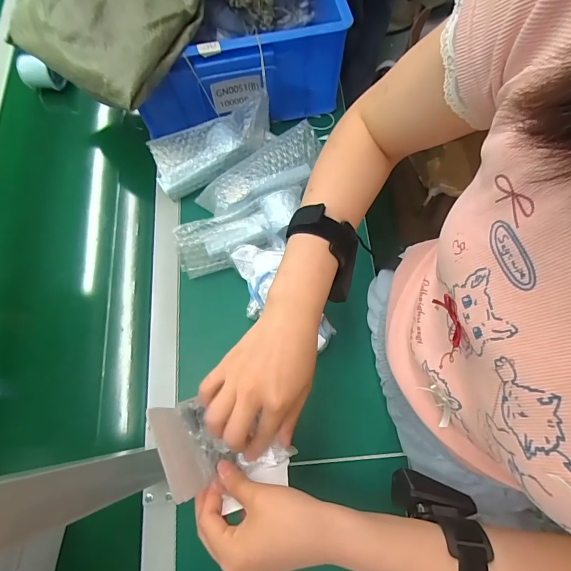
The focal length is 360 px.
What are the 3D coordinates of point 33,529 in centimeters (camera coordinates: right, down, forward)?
(-16.0, 15.5, 23.1)

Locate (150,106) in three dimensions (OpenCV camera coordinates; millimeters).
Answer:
(-210, -278, 565)

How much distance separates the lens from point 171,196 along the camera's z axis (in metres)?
0.589

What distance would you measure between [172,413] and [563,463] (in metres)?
0.268

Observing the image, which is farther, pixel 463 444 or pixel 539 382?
pixel 463 444

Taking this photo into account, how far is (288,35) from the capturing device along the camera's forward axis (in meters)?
0.499

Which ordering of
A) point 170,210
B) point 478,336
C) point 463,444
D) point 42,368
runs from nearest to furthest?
point 478,336 → point 463,444 → point 170,210 → point 42,368

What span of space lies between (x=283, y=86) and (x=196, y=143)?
6.52 inches

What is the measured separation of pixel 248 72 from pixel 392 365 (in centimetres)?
46.7

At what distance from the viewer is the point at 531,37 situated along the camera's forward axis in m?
0.166

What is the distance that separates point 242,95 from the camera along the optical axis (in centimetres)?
59.2

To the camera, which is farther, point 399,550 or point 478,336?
point 399,550

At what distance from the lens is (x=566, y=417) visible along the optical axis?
0.171 m

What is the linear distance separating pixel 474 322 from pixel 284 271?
0.503ft

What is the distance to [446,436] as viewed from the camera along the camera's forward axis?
0.317m

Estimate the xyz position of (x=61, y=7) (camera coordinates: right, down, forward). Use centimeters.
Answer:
(-27.1, -33.7, 44.1)

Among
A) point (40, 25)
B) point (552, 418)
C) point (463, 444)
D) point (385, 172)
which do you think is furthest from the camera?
point (40, 25)

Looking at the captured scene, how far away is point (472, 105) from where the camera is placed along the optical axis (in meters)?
0.222

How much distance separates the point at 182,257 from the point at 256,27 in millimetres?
359

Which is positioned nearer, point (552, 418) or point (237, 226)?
point (552, 418)

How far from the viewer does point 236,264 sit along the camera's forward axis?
53.3 centimetres

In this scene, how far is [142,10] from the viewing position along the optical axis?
44.7cm

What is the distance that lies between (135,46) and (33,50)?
0.144 m
